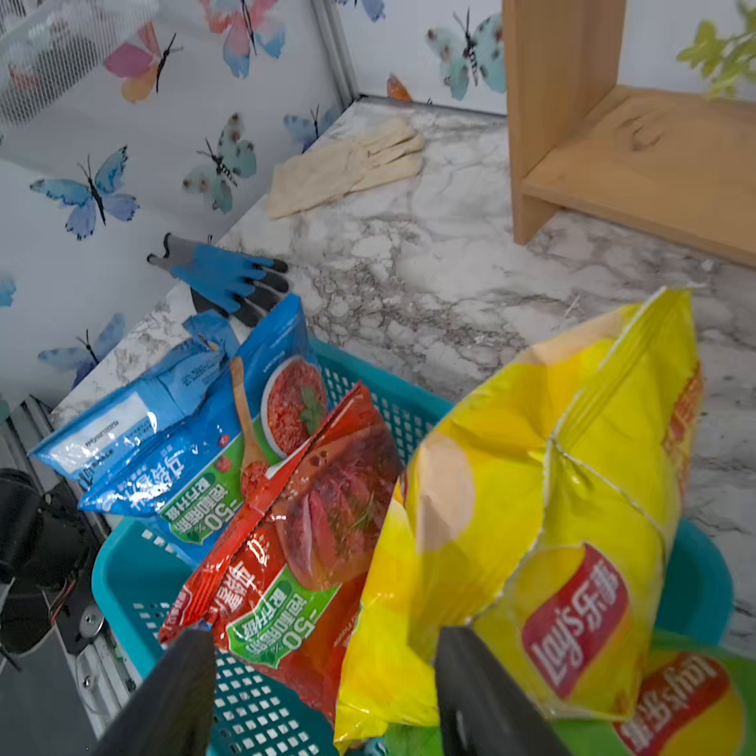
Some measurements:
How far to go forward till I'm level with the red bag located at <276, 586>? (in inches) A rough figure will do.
approximately 3 in
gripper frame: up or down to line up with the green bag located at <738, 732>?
down
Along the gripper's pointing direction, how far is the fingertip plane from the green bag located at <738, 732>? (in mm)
approximately 15 mm
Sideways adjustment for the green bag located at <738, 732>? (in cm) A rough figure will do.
12 cm to the right
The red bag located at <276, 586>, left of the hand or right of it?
left
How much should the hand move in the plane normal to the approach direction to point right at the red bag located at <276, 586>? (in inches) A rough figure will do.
1 in to the left, 3 in down
